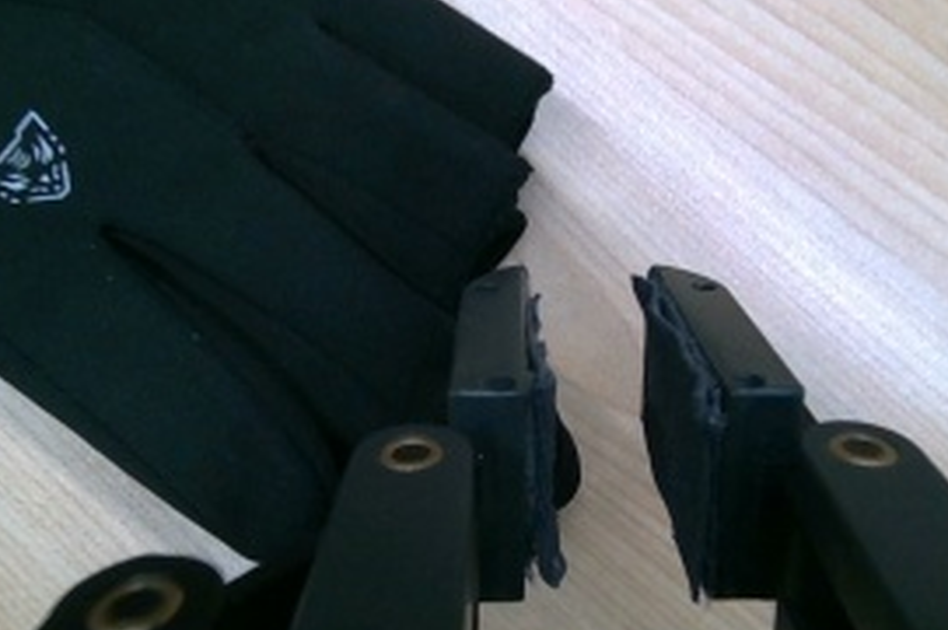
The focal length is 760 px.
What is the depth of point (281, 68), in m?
0.14
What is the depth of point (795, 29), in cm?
16.7
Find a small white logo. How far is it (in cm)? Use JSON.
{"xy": [26, 176], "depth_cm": 12.7}
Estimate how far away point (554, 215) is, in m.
0.15
